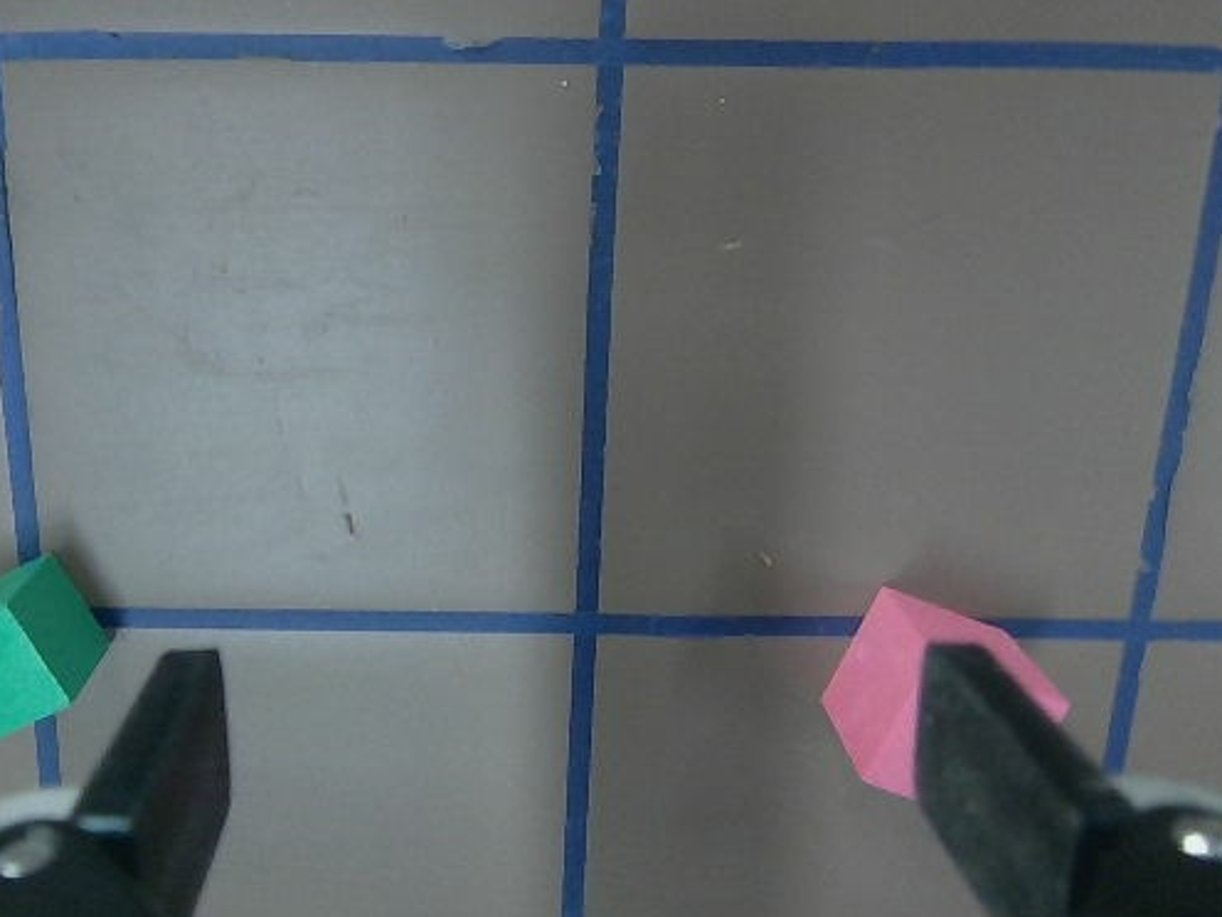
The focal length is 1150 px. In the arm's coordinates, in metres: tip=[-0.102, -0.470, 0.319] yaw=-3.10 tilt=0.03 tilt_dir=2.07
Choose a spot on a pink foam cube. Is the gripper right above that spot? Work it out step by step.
Pink foam cube: at (880, 684)
Where the gripper would land: (525, 308)
Gap right in the image ≈ 0.141 m
Gap up in the image ≈ -0.150 m
Image right, in the arm's axes = (cos(yaw), sin(yaw)) = (cos(-3.10), sin(-3.10)) = (-0.999, -0.042)
Image up, in the arm's axes = (-sin(yaw), cos(yaw)) = (0.042, -0.999)
Move = gap right × image right + gap up × image up = 0.141 × (-0.999, -0.042) + (-0.150) × (0.042, -0.999) = (-0.147, 0.144) m
Target = tip + move = (-0.102, -0.470) + (-0.147, 0.144) = (-0.249, -0.326) m
Distance to move = √((-0.147)² + 0.144²) = 0.206 m
Lined up (within 0.02 m)? 0.206 ≥ 0.02, so no
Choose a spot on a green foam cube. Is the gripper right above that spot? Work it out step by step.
Green foam cube: at (6, 647)
Where the gripper would land: (525, 308)
Gap right in the image ≈ -0.203 m
Gap up in the image ≈ -0.123 m
Image right, in the arm's axes = (cos(yaw), sin(yaw)) = (cos(-3.10), sin(-3.10)) = (-0.999, -0.042)
Image up, in the arm's axes = (-sin(yaw), cos(yaw)) = (0.042, -0.999)
Move = gap right × image right + gap up × image up = -0.203 × (-0.999, -0.042) + (-0.123) × (0.042, -0.999) = (0.198, 0.131) m
Target = tip + move = (-0.102, -0.470) + (0.198, 0.131) = (0.096, -0.339) m
Distance to move = √(0.198² + 0.131²) = 0.237 m
Lined up (within 0.02 m)? 0.237 ≥ 0.02, so no
